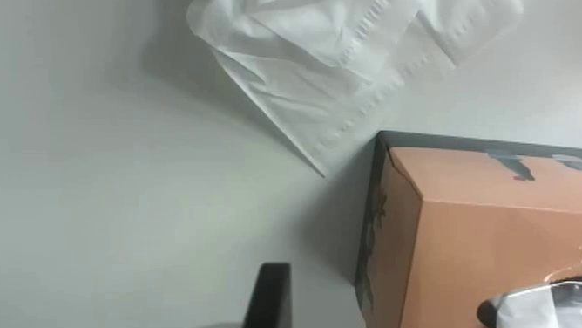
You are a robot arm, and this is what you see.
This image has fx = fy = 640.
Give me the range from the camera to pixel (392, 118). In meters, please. about 0.410 m
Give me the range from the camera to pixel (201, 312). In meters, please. about 0.450 m
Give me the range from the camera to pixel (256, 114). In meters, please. about 0.406 m
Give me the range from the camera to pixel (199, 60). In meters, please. about 0.395 m
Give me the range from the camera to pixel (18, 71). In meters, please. about 0.394 m
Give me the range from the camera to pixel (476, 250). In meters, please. about 0.305 m
